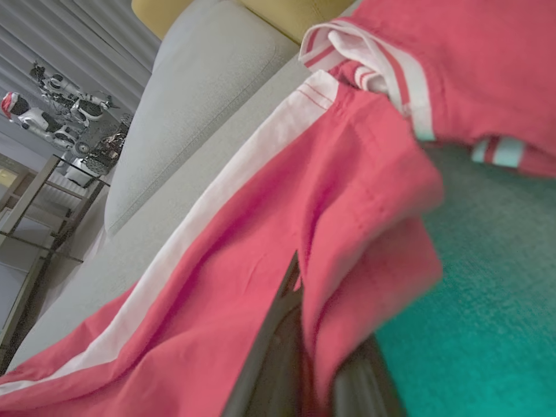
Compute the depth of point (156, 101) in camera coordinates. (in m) Approximately 0.788m.
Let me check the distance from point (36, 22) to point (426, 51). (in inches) Approximately 158.8in.
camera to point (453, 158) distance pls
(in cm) Approximately 11.4cm.
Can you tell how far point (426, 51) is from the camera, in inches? Approximately 4.7in.
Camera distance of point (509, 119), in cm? Approximately 8.3cm.
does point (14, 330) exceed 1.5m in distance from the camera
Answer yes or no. Yes.
